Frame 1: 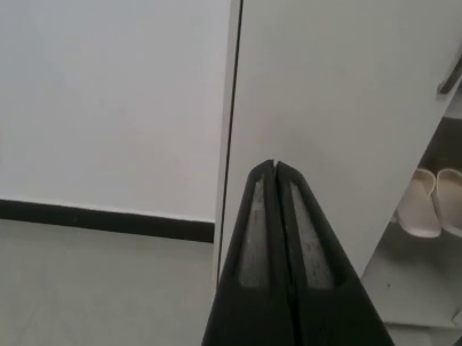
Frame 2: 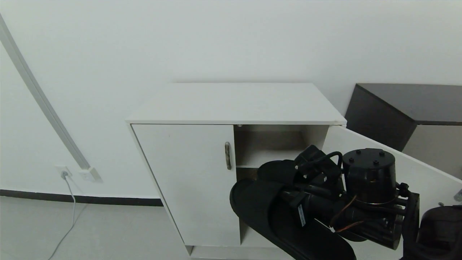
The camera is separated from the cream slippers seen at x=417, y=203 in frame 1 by 23.7 in.
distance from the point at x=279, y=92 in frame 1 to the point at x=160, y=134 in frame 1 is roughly 16.1 in
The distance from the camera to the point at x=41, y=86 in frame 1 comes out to 28.0 in.
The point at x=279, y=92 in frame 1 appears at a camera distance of 15.2 in.
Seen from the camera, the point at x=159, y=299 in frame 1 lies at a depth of 31.4 in.
